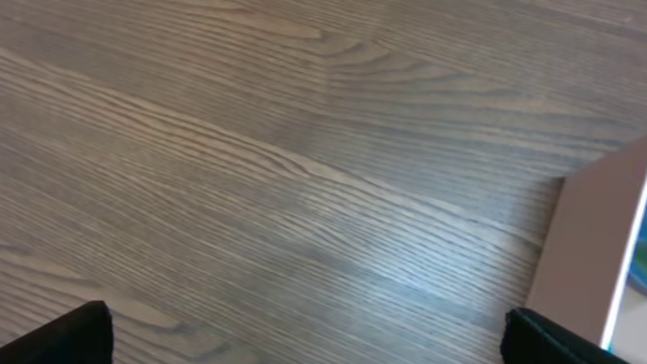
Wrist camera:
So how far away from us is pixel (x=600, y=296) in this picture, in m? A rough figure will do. Its depth is about 0.22 m.
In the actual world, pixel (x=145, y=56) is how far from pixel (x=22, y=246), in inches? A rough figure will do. Around 8 in, point to point.
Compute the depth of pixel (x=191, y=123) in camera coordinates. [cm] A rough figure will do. 36 cm.
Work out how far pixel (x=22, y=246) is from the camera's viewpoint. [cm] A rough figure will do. It's roughly 34 cm from the lens.
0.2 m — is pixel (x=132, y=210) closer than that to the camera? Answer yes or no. No.
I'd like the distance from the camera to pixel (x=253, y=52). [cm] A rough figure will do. It's 38 cm away.
